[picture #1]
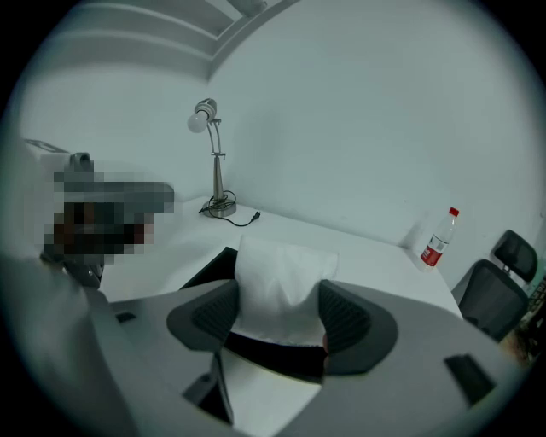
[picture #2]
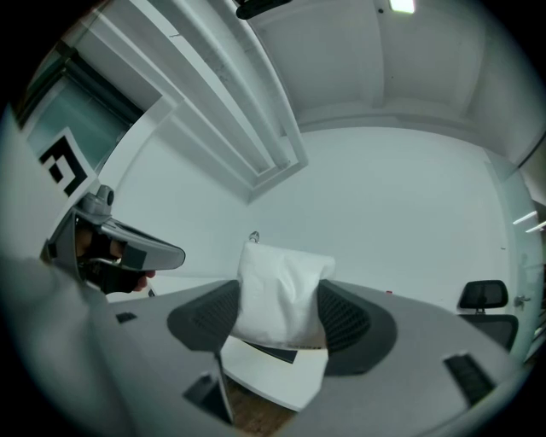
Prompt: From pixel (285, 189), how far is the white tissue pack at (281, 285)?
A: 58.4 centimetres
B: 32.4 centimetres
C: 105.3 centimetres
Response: C

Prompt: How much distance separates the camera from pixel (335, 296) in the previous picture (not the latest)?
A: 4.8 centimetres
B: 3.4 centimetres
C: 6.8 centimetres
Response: C

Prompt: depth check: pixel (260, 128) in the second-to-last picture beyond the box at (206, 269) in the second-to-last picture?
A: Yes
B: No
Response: A

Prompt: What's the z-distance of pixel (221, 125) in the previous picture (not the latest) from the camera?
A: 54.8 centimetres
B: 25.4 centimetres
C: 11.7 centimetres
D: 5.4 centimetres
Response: A

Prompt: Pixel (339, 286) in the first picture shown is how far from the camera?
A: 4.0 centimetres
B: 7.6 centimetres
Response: B

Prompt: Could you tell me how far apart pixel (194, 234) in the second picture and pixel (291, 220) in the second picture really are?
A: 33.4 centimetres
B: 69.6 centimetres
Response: B

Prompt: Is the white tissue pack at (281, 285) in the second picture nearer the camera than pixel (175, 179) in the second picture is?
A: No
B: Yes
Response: B

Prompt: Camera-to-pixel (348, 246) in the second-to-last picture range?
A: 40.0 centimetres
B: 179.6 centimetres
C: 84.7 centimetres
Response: A

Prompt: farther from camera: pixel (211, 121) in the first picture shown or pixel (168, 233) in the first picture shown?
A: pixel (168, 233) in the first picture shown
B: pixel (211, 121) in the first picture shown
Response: A

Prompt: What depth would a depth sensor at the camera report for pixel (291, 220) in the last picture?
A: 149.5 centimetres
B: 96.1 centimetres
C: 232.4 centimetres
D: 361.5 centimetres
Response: B

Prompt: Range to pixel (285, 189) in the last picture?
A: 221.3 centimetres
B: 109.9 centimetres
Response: B

